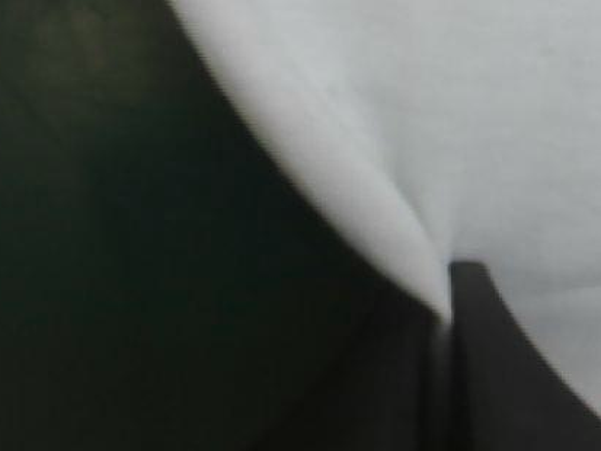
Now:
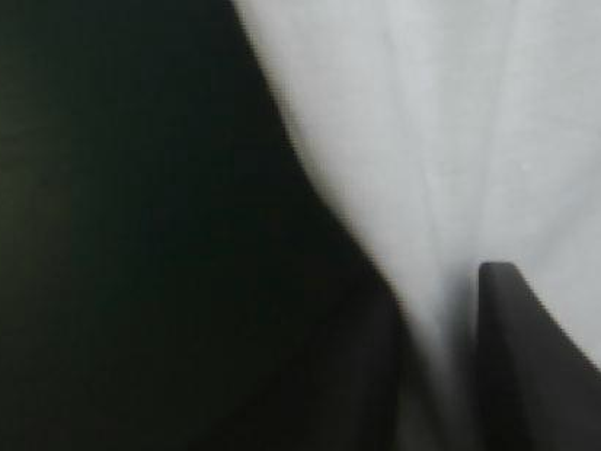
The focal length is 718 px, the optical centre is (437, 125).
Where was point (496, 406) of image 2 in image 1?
on the gripper
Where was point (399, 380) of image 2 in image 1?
on the gripper
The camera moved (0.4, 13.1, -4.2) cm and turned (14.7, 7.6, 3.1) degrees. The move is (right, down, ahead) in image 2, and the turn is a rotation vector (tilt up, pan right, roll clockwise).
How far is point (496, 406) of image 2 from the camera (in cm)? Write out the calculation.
Match in image 1: it moves with the camera, so can't triangulate
Depth ≈ 9.5 cm
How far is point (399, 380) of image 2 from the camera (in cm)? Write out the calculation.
Match in image 1: it moves with the camera, so can't triangulate
Depth ≈ 10.9 cm
